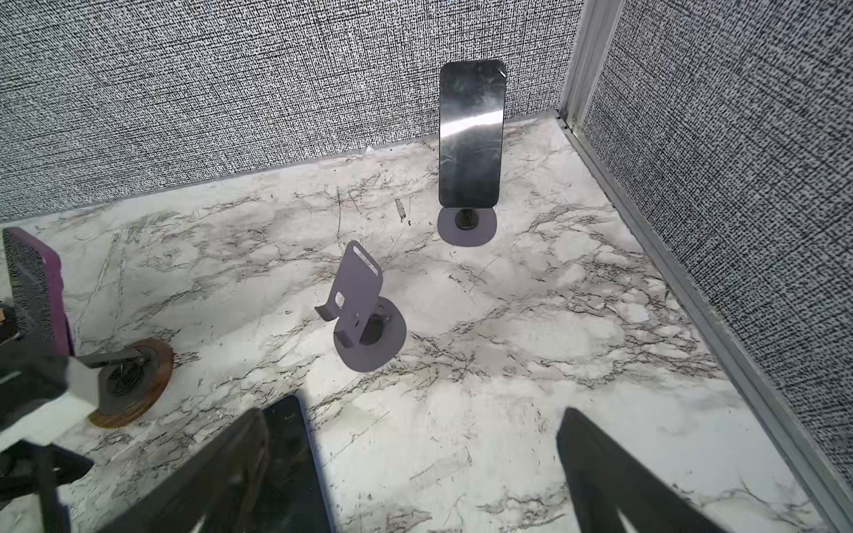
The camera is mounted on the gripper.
(1) Need depth of the phone stand near (368, 308) from the camera. Tell me briefly.
Solution: The camera sees the phone stand near (368, 308) at a depth of 0.280 metres.
(2) Gripper aimed at the phone stand near (368, 308), within 0.05 metres? Write 1 for yes and 0 for no.
Solution: 0
